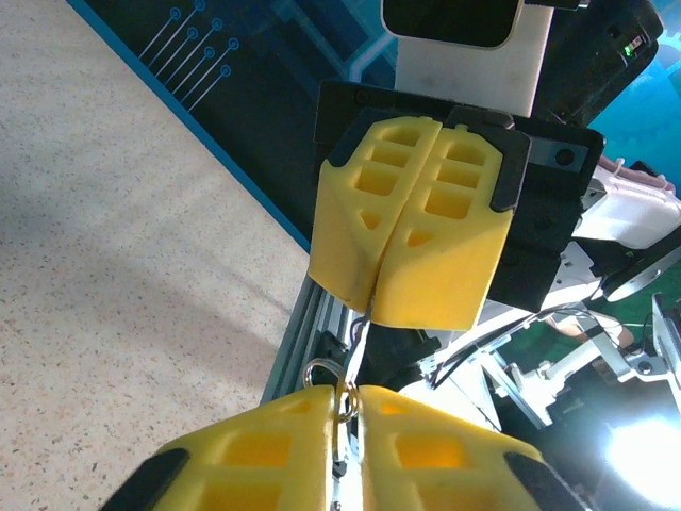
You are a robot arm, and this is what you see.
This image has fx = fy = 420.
[request] How much distance separates the camera from pixel (282, 416) in m?
[reply] ~0.074 m
[request] How far are pixel (89, 21) and pixel (597, 104) from each other in m?
[reply] ~0.708 m
[request] What's the depth of pixel (294, 484) in this frame in m?
[reply] ~0.056 m
[request] Does the camera see pixel (502, 118) at a greater distance than pixel (122, 211)?
[reply] No
